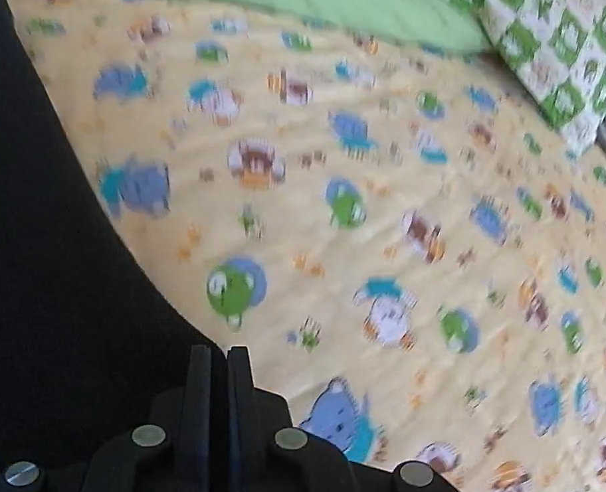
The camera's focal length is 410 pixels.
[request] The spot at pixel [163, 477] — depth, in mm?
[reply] 67 millimeters
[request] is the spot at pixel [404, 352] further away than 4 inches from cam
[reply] yes
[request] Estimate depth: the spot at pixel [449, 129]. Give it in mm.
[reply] 283 millimeters
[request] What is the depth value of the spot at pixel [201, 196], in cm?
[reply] 17.5 centimeters
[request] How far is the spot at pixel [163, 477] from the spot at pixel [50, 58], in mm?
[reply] 230 millimeters
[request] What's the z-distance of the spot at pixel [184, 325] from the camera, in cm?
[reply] 13.7 centimeters
